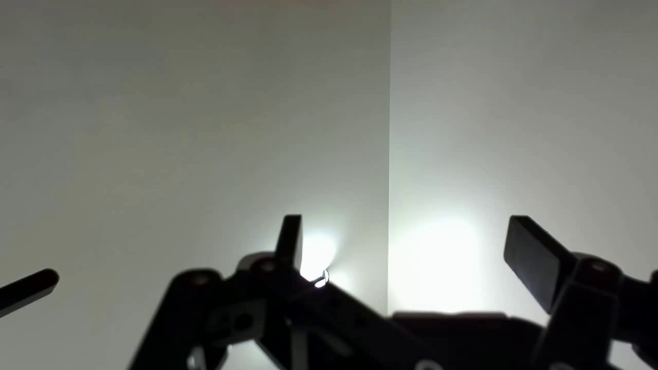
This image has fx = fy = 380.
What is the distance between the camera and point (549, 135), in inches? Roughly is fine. 44 in
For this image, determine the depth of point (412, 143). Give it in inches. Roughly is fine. 62 in
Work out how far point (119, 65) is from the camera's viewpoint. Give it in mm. 1042 mm
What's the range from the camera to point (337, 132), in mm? 1504 mm
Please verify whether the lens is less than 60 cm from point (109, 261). No
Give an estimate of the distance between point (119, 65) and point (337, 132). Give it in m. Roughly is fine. 0.77 m
